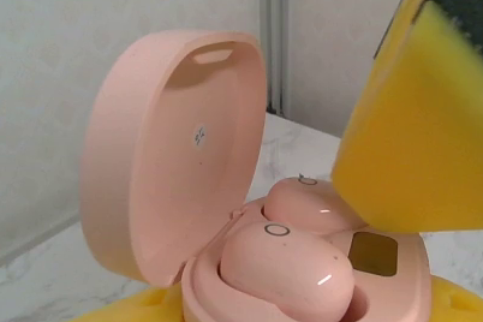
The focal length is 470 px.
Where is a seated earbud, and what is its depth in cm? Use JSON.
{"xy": [278, 263], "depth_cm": 6.6}
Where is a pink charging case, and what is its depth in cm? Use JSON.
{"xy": [177, 119], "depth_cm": 7.9}
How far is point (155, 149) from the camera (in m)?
0.073
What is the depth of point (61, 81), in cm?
51.6
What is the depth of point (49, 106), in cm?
51.4
